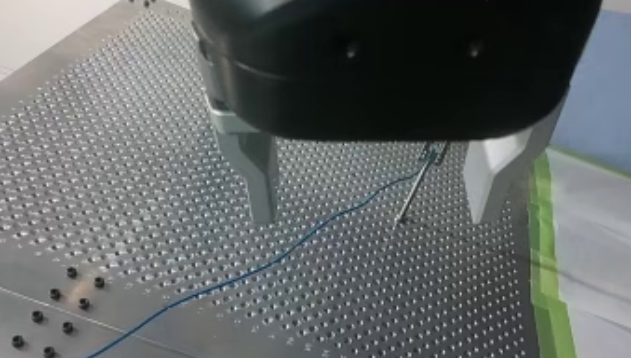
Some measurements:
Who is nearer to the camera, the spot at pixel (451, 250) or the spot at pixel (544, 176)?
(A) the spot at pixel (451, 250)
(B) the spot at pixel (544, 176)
A
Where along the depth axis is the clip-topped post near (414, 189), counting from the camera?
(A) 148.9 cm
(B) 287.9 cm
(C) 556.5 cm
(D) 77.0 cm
D
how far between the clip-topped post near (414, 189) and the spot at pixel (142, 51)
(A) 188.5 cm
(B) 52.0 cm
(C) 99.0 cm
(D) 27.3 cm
B
